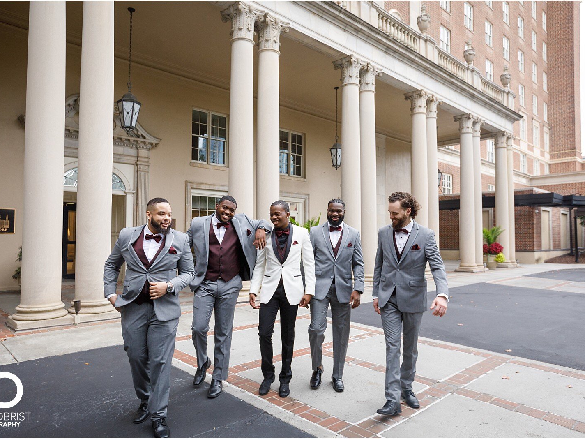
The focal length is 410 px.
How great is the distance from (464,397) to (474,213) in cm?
1637

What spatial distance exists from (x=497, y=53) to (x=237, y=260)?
3507cm

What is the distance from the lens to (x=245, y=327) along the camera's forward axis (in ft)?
23.4

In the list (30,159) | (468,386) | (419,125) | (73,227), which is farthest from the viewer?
(419,125)

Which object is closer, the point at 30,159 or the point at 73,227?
the point at 30,159

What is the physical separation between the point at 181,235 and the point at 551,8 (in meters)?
50.7

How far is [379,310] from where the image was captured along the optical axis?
13.8 ft

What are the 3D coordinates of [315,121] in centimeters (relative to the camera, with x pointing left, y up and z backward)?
(-106, 457, -1930)

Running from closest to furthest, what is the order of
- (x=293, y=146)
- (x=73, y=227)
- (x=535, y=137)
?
(x=73, y=227) → (x=293, y=146) → (x=535, y=137)

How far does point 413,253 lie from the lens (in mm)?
4012

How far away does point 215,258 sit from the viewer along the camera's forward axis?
4.31 meters

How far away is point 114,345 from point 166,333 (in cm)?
289

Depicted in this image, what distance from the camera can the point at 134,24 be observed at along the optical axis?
11.4 m

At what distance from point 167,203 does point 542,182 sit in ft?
126

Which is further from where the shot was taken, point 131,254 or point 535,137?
point 535,137

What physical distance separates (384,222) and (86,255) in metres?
17.2

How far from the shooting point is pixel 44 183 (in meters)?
6.67

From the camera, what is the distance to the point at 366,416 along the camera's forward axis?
3681 mm

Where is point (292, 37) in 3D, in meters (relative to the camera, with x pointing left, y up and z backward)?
(0.00, 4.97, -11.33)

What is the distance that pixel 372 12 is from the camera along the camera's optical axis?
13616mm

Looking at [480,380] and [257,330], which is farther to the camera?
[257,330]

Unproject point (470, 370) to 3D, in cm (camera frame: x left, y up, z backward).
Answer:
(-214, -182, -508)

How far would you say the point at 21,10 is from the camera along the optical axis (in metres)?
10.4
